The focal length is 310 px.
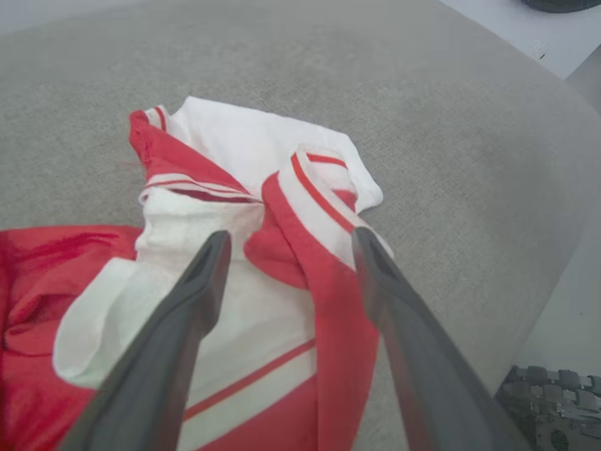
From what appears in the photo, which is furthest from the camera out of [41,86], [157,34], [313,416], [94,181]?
[157,34]

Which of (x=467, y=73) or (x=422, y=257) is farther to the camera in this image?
(x=467, y=73)

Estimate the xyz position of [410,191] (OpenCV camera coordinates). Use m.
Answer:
(0.084, -0.026, 0.233)

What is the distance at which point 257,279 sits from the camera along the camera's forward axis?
14.7 centimetres

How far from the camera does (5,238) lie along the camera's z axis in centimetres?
14.8

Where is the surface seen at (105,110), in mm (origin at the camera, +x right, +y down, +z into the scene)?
(-144, -85, 222)

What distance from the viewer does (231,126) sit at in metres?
0.209

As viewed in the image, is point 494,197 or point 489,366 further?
point 494,197

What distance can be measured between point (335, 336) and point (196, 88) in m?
0.221

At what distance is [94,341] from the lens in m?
0.117

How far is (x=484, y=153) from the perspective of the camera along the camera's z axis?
0.898ft

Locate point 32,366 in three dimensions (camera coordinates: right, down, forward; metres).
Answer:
(-0.113, 0.059, 0.127)

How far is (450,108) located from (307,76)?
144mm

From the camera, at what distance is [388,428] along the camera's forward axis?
0.542ft

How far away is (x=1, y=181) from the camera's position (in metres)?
0.183

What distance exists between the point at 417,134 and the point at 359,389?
215 millimetres

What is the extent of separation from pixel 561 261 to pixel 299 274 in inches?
9.26

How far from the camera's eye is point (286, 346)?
5.47 inches

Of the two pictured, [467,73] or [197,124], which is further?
[467,73]

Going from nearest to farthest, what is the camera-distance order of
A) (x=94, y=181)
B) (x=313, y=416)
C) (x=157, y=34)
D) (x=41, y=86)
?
(x=313, y=416), (x=94, y=181), (x=41, y=86), (x=157, y=34)

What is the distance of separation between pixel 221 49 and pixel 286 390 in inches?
11.22

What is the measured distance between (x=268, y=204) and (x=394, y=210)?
117mm

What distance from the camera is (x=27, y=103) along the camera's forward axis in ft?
0.715
